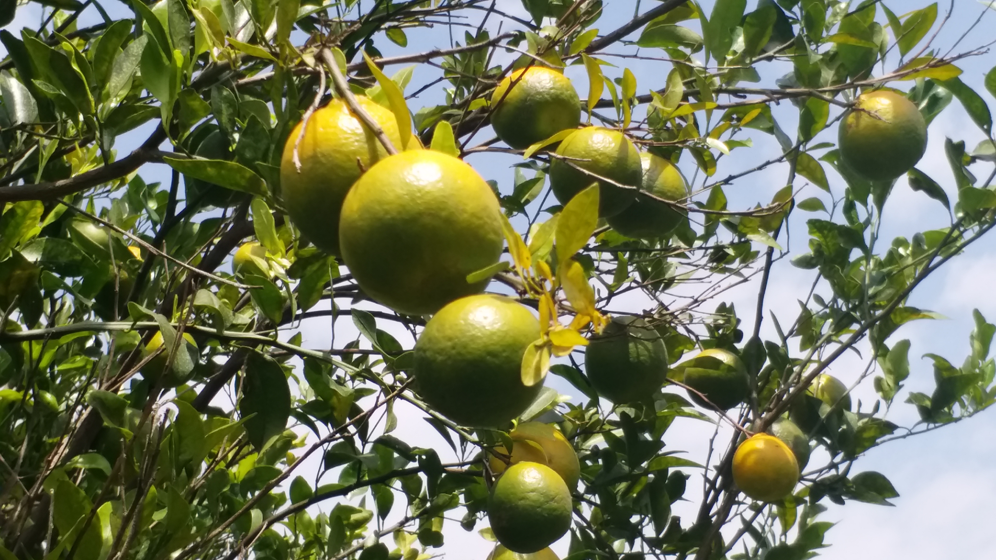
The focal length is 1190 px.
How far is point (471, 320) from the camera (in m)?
0.567
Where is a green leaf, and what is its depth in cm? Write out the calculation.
Position in the image: (220, 173)
Endpoints: (162, 158), (265, 185)
Size in pixels = √((265 - 162)² + (185 - 158)²) = 106 px
Real size ≈ 6.0 cm
Distance = focal length × real size / size in pixels = 1190 × 6.0 / 106 = 67.4 cm
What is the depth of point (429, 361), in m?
0.585
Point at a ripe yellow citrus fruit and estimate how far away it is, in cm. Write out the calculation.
Position in the image: (420, 231)
Endpoints: (363, 289), (476, 171)
Size in pixels = √((476 - 363)² + (289 - 171)²) = 163 px
Real size ≈ 7.8 cm
Distance = focal length × real size / size in pixels = 1190 × 7.8 / 163 = 56.9 cm
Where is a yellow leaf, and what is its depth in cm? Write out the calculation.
Position in the image: (393, 101)
Endpoints: (364, 51), (410, 137)
Size in pixels = √((410 - 364)² + (137 - 51)²) = 98 px
Real size ≈ 4.8 cm
Distance = focal length × real size / size in pixels = 1190 × 4.8 / 98 = 58.3 cm
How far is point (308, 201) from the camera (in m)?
0.617
